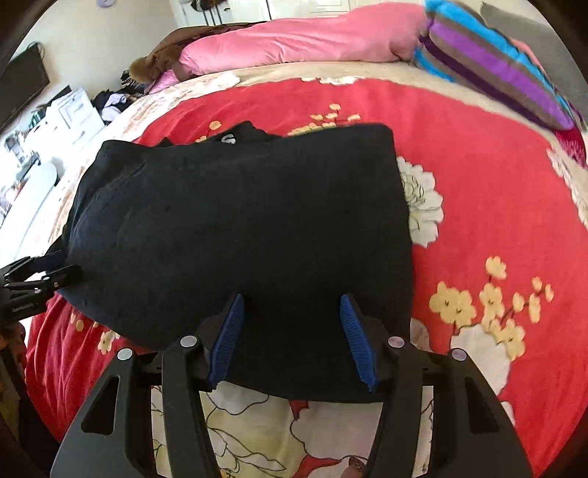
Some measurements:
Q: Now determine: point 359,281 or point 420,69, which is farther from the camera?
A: point 420,69
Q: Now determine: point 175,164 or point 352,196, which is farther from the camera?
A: point 175,164
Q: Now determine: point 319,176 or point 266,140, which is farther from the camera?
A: point 266,140
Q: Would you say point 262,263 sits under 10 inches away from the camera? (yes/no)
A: Yes
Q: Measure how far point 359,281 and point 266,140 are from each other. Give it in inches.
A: 7.1
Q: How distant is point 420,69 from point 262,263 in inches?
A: 30.3
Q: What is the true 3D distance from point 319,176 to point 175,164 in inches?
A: 6.0
